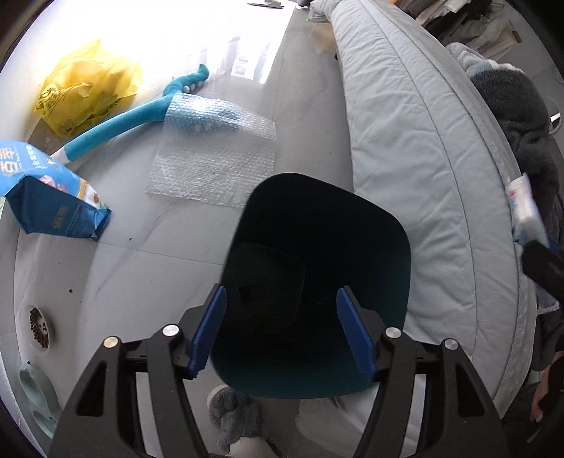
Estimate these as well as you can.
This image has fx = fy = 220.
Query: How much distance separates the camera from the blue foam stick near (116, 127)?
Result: 36.5 centimetres.
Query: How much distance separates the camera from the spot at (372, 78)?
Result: 32.9 centimetres.
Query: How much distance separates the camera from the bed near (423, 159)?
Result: 22.9 centimetres.
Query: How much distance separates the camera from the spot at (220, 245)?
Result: 44.7 centimetres.
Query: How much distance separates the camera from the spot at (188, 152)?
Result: 46.2 centimetres.
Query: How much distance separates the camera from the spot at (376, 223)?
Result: 24.8 centimetres.
